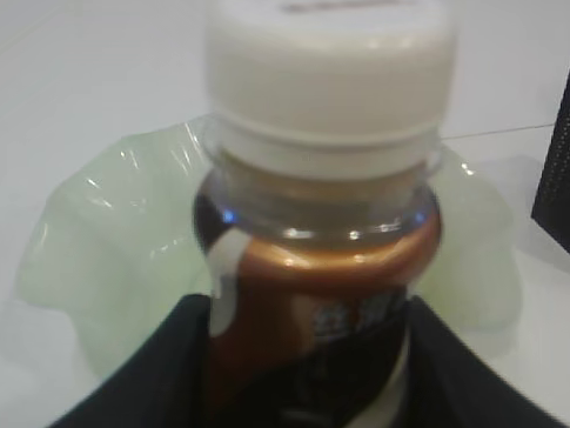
Relative to the camera, pixel (104, 167) sits at a depth of 31 centimeters.
The camera is separated from pixel (487, 316) by 22 centimeters.
The camera sees pixel (121, 253) at a depth of 30 centimeters.
In camera coordinates, pixel (149, 4) has a depth of 72 centimeters.
The estimated depth of pixel (162, 278) from the camera is 30 centimeters.
The camera sees pixel (196, 164) at a depth of 34 centimeters.
In the real scene, pixel (149, 4) and pixel (487, 316) are separated by 64 centimeters, point to point.
From the viewpoint of this photo, pixel (4, 400) is 25 centimeters away.
